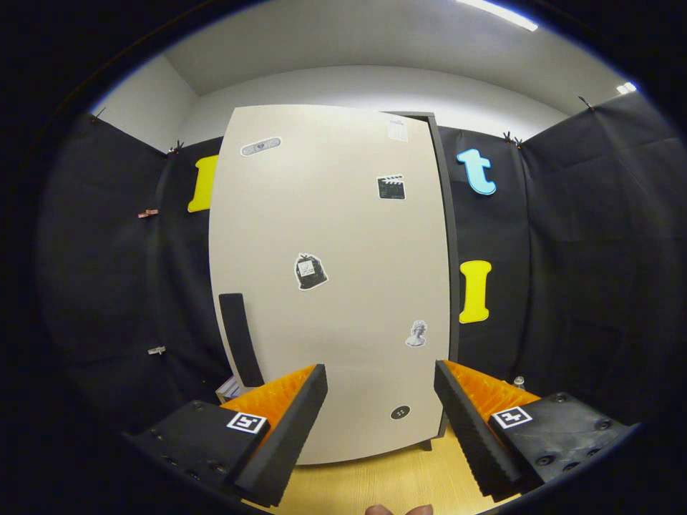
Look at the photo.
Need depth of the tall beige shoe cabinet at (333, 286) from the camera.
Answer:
33.2 cm.
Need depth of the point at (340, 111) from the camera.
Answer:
34.6 cm.
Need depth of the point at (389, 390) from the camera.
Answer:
34.4 cm.
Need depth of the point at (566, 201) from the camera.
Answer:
64.6 cm.
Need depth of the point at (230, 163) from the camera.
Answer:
30.0 cm.
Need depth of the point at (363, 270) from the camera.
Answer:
34.4 cm.
